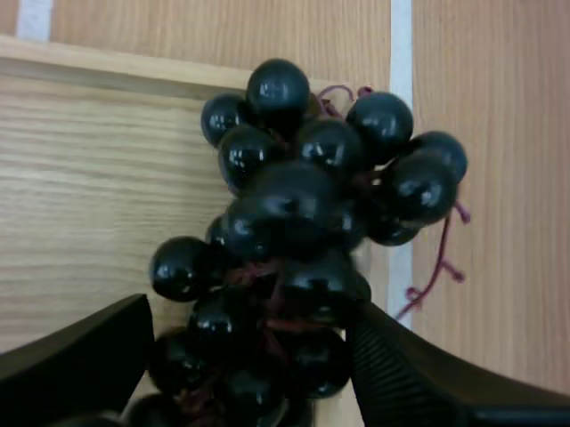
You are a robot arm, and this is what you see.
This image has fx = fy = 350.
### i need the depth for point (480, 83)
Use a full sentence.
The camera's distance to point (480, 83) comes out to 16.8cm.

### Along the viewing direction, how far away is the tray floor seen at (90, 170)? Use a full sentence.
By my estimate, the tray floor seen at (90, 170) is 13.1cm from the camera.

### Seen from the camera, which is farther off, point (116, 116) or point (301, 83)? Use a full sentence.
In terms of distance to the camera, between point (116, 116) and point (301, 83) the larger belongs to point (116, 116).

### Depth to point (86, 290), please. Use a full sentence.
Looking through the camera, point (86, 290) is about 12.8cm away.

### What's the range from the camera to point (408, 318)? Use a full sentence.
Point (408, 318) lies at roughly 15.2cm from the camera.

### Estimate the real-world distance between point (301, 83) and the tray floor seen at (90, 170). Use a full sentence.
Going straight from point (301, 83) to the tray floor seen at (90, 170) covers 8.6cm.

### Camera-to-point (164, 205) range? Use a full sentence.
The z-distance from the camera to point (164, 205) is 13.5cm.

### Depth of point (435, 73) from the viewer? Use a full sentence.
The distance between the lens and point (435, 73) is 16.4cm.

